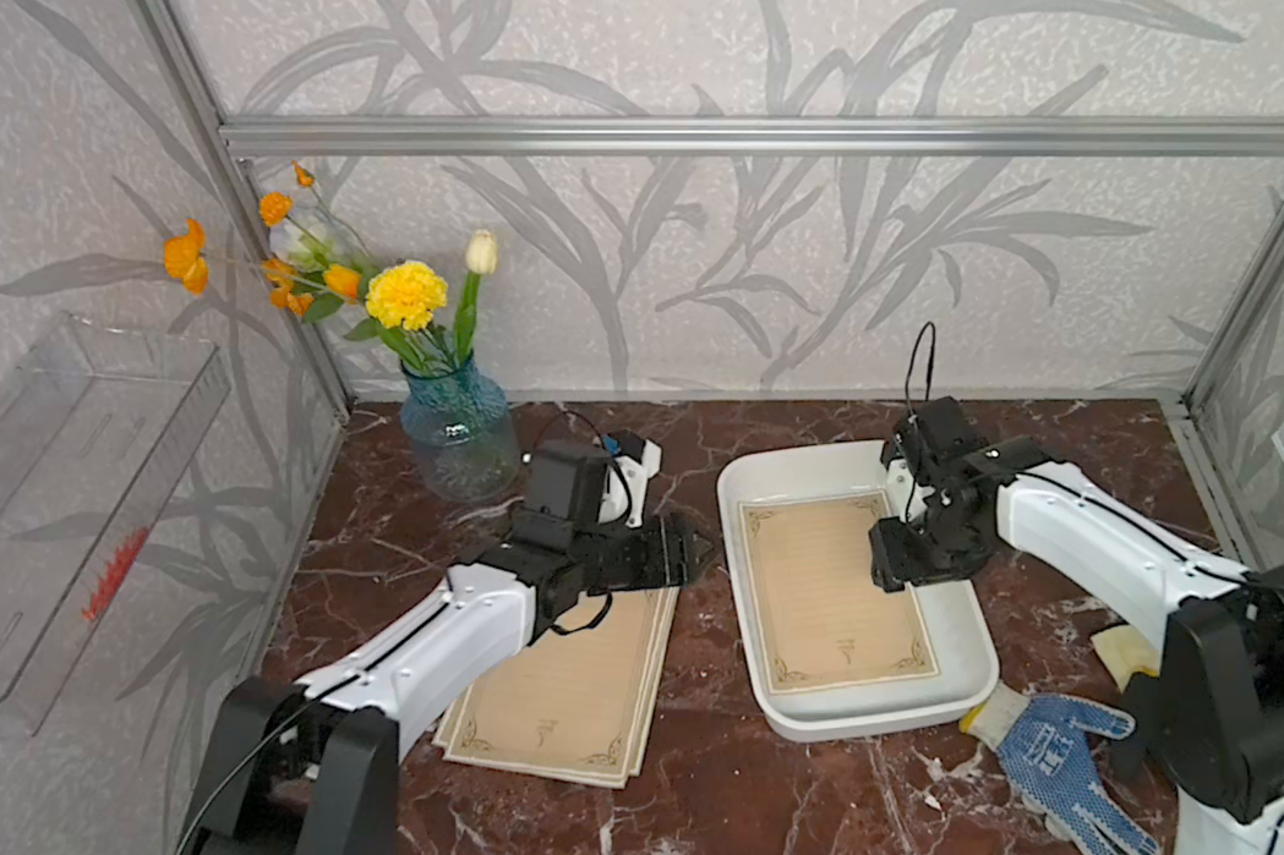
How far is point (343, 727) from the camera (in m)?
0.460
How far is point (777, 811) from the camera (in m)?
0.881
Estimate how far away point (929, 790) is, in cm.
89.3
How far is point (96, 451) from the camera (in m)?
0.753
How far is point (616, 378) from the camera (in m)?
1.258
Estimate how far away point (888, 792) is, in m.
0.891
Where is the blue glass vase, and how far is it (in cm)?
(457, 426), 103.8 cm
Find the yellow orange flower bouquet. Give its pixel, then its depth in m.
(310, 257), 1.017 m
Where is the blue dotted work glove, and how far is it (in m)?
(1045, 741), 0.917 m
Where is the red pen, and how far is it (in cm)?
(120, 559), 67.9 cm
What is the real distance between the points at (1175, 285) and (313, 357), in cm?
110.9
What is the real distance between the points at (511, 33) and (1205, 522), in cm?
96.2
